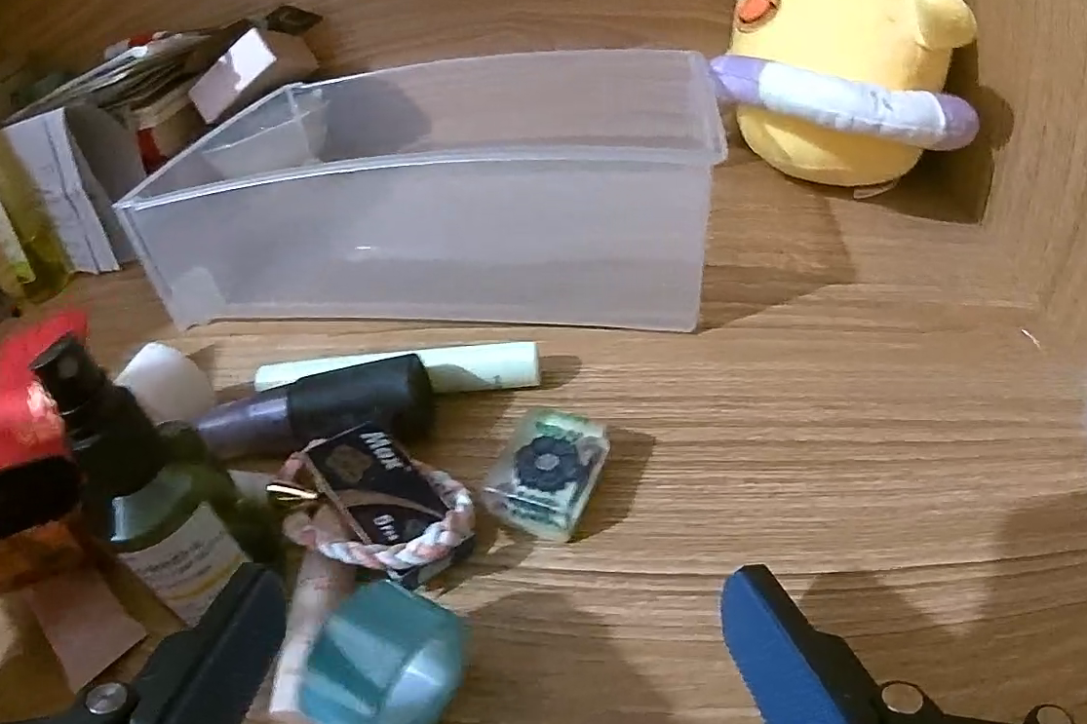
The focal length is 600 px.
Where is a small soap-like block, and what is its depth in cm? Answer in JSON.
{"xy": [546, 482], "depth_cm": 16.3}
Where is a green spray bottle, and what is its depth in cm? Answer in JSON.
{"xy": [161, 477], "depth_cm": 12.7}
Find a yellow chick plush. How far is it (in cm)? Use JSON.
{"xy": [853, 49], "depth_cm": 20.2}
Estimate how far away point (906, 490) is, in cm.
15.3
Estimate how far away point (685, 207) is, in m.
0.178
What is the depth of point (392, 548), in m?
0.149
